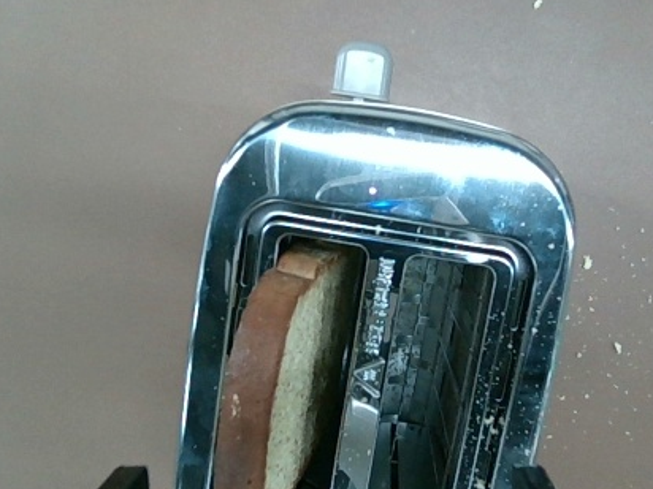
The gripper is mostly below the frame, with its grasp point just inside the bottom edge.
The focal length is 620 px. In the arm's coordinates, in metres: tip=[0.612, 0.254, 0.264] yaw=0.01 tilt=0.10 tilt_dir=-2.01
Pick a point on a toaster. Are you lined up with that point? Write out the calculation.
Toaster: pixel (376, 383)
Where the gripper would land: (354, 362)
Offset right in the picture ≈ 0.008 m
Offset up in the picture ≈ -0.009 m
Picture right, in the arm's axes = (cos(yaw), sin(yaw)) = (cos(0.01), sin(0.01)) = (1.000, 0.010)
Picture up, in the arm's axes = (-sin(yaw), cos(yaw)) = (-0.010, 1.000)
Move = offset right · picture right + offset up · picture up = 0.008 · (1.000, 0.010) + (-0.009) · (-0.010, 1.000) = (0.008, -0.009) m
New position = tip + move = (0.612, 0.254) + (0.008, -0.009) = (0.620, 0.245) m
Distance to move = √(0.008² + (-0.009)²) = 0.012 m
Lined up (within 0.02 m)? 0.012 < 0.02, so yes
